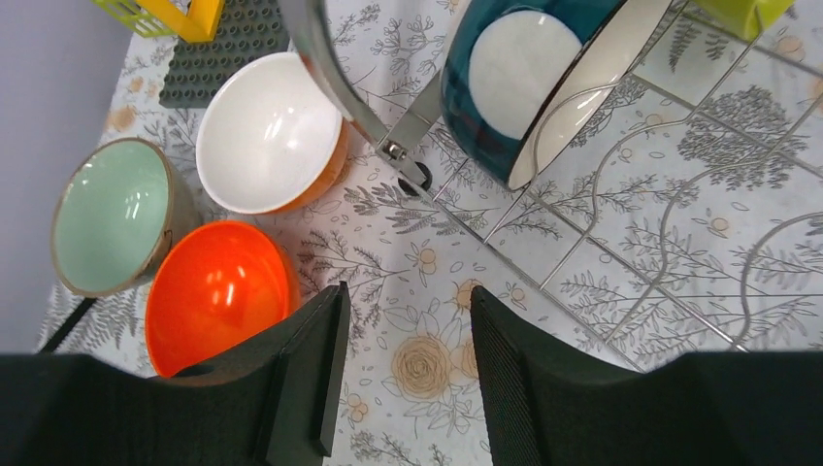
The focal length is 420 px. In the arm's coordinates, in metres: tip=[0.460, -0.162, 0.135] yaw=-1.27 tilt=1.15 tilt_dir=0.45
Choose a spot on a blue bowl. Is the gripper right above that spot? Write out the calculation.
Blue bowl: pixel (525, 79)
Going straight down, the gripper lands at: (472, 313)
Offset right in the picture ≈ 0.047 m
Offset up in the picture ≈ 0.067 m
Picture right, in the arm's axes = (cos(yaw), sin(yaw)) = (cos(-1.27), sin(-1.27)) = (0.296, -0.955)
Picture up, in the arm's axes = (-sin(yaw), cos(yaw)) = (0.955, 0.296)
Move = offset right × picture right + offset up × picture up = 0.047 × (0.296, -0.955) + 0.067 × (0.955, 0.296) = (0.078, -0.025) m
Goal = tip + move = (0.460, -0.162) + (0.078, -0.025) = (0.538, -0.187) m
Distance to move = √(0.078² + (-0.025)²) = 0.082 m
Lined up (within 0.02 m)? 0.082 ≥ 0.02, so no
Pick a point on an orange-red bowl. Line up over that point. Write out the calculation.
Orange-red bowl: pixel (218, 292)
Going straight down, the gripper lands at: (472, 313)
Offset right in the picture ≈ -0.171 m
Offset up in the picture ≈ 0.015 m
Picture right, in the arm's axes = (cos(yaw), sin(yaw)) = (cos(-1.27), sin(-1.27)) = (0.296, -0.955)
Picture up, in the arm's axes = (-sin(yaw), cos(yaw)) = (0.955, 0.296)
Move = offset right × picture right + offset up × picture up = -0.171 × (0.296, -0.955) + 0.015 × (0.955, 0.296) = (-0.036, 0.168) m
Goal = tip + move = (0.460, -0.162) + (-0.036, 0.168) = (0.424, 0.006) m
Distance to move = √((-0.036)² + 0.168²) = 0.172 m
Lined up before moving (within 0.02 m)? 0.172 ≥ 0.02, so no
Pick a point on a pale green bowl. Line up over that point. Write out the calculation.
Pale green bowl: pixel (107, 215)
Going straight down, the gripper lands at: (472, 313)
Offset right in the picture ≈ -0.285 m
Offset up in the picture ≈ 0.081 m
Picture right, in the arm's axes = (cos(yaw), sin(yaw)) = (cos(-1.27), sin(-1.27)) = (0.296, -0.955)
Picture up, in the arm's axes = (-sin(yaw), cos(yaw)) = (0.955, 0.296)
Move = offset right × picture right + offset up × picture up = -0.285 × (0.296, -0.955) + 0.081 × (0.955, 0.296) = (-0.007, 0.296) m
Goal = tip + move = (0.460, -0.162) + (-0.007, 0.296) = (0.453, 0.134) m
Distance to move = √((-0.007)² + 0.296²) = 0.296 m
Lined up before moving (within 0.02 m)? 0.296 ≥ 0.02, so no
